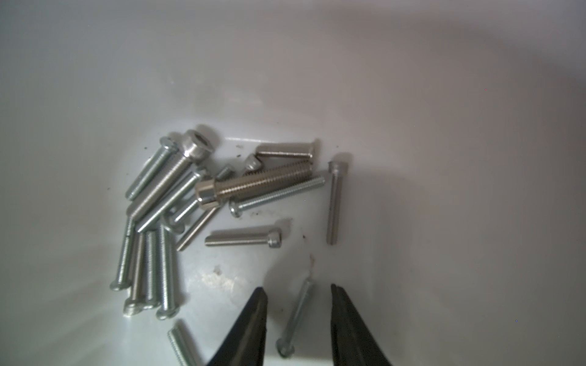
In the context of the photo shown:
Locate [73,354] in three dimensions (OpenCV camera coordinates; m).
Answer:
(-0.099, 0.073, 0.093)

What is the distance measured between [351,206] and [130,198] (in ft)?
0.33

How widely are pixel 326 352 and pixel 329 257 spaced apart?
43 millimetres

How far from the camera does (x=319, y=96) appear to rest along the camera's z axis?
0.306 feet

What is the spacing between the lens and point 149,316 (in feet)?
0.34

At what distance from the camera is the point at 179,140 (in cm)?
9.5

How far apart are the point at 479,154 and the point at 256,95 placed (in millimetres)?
103

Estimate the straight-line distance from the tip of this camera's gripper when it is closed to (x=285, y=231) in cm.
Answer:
2.9

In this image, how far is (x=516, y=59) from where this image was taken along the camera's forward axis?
0.291ft

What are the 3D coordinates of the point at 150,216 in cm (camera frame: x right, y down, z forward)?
(-6.5, 1.4, 9.4)

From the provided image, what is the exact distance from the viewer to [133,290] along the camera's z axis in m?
0.10

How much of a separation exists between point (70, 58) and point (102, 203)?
0.07m

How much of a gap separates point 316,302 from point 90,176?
0.12 metres

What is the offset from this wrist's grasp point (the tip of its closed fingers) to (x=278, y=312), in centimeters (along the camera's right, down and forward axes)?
(-0.7, 0.8, 0.3)

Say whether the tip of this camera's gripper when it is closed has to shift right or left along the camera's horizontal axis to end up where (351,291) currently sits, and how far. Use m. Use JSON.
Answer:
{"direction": "right", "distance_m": 0.027}

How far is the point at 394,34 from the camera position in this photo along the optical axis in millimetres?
91

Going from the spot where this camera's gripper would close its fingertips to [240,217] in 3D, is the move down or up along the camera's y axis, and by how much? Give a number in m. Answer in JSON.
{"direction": "up", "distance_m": 0.035}

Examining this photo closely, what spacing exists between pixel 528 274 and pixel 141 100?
0.633ft

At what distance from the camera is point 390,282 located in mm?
94

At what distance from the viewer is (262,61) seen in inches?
3.70

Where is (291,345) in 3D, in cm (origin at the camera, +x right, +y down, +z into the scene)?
(-0.1, 7.1, 9.6)

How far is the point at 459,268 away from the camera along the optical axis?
9.3 cm
